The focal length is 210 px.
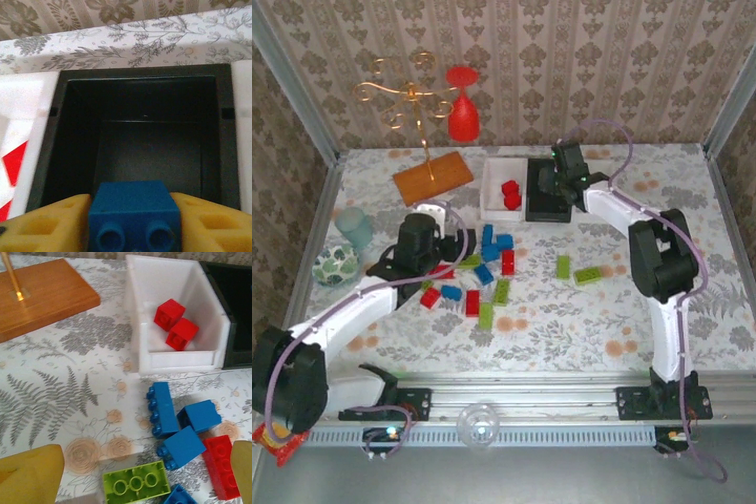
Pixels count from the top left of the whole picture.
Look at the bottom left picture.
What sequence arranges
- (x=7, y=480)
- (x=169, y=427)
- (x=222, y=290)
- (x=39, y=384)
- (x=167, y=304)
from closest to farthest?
1. (x=7, y=480)
2. (x=169, y=427)
3. (x=39, y=384)
4. (x=167, y=304)
5. (x=222, y=290)

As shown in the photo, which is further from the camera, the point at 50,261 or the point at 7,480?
the point at 50,261

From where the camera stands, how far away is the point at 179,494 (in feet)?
0.67

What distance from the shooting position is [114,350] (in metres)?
0.31

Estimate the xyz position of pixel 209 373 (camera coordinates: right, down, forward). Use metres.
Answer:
(0.131, -0.008, 0.310)

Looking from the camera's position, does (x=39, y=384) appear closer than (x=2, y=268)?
Yes

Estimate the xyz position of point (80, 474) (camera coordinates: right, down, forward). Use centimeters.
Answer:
(-4.9, 10.3, 22.1)

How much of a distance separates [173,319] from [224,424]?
6.89 inches

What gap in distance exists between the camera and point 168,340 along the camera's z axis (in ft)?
1.05

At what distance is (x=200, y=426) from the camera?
0.23 metres

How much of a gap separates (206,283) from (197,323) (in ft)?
0.20

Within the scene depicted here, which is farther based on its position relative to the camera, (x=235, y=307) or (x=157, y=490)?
(x=235, y=307)

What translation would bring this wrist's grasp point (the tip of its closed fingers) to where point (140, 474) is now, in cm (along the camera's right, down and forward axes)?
(0.6, 6.6, 11.7)

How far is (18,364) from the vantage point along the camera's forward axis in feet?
0.92

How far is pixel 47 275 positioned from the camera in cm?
35.2

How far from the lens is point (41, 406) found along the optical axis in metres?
0.26

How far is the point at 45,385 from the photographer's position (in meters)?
0.27

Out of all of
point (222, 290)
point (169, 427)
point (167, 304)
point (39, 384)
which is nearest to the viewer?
point (169, 427)

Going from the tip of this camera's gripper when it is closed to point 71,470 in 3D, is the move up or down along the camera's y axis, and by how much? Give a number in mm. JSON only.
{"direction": "down", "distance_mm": 65}

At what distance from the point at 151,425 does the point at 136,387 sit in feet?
0.18

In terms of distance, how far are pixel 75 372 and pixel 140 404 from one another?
9.8 cm

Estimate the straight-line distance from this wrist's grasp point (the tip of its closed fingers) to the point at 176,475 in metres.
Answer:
0.16

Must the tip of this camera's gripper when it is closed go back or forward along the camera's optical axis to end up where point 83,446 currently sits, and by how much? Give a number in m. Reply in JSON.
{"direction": "forward", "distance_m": 0.143}

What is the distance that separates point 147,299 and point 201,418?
0.24 meters

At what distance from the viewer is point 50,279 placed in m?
0.35

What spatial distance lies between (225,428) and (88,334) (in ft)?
0.79

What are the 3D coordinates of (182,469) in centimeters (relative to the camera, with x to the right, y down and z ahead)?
(6.6, 10.7, 23.3)
